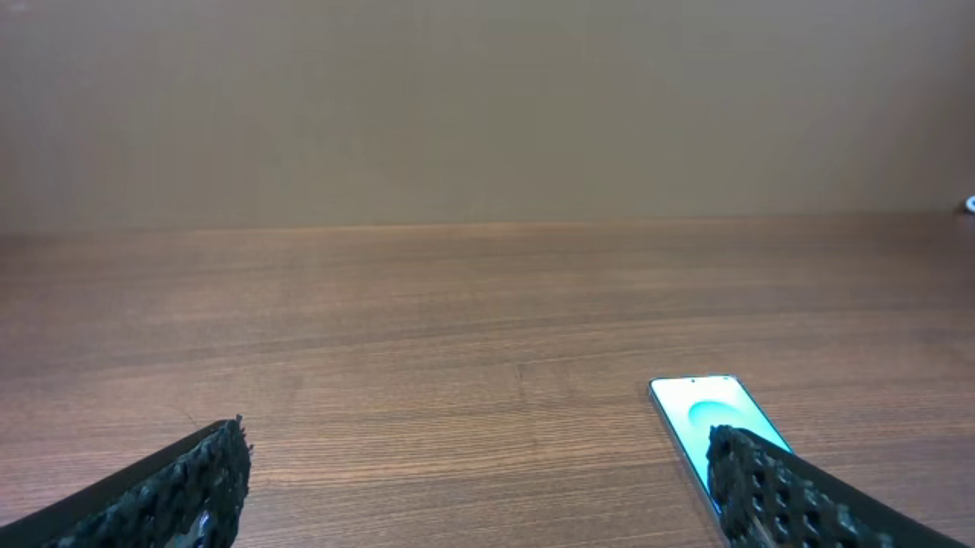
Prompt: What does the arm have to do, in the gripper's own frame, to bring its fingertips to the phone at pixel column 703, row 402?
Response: 5.9 inches right, 6.2 inches down, 7.8 inches forward

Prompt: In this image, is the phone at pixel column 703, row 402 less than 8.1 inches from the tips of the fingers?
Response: no

